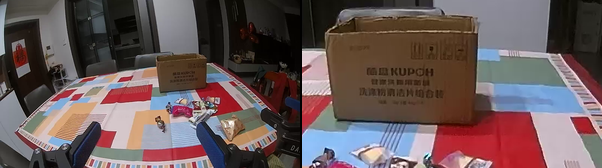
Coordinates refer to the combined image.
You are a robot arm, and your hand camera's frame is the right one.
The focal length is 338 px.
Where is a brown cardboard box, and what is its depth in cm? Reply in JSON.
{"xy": [402, 77], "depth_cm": 50.5}
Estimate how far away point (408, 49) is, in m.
0.48
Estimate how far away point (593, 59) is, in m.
3.35
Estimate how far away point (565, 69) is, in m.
0.79
